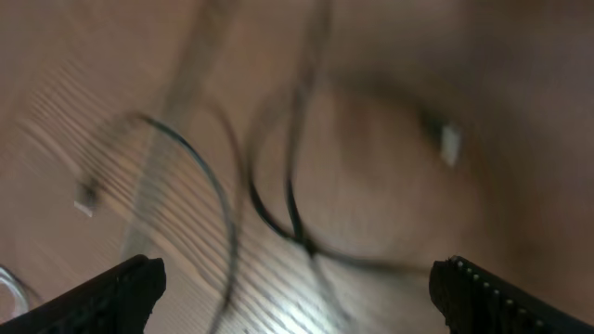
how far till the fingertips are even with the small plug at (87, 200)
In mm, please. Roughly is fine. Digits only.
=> 171
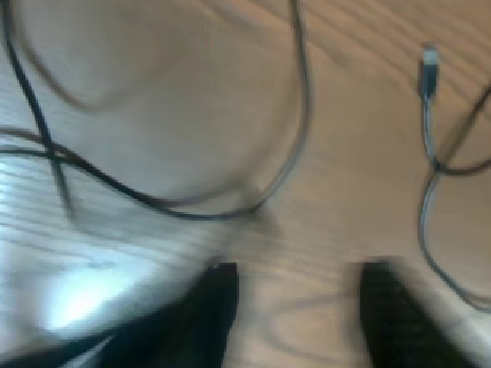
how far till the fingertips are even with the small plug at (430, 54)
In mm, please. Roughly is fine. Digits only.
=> 304
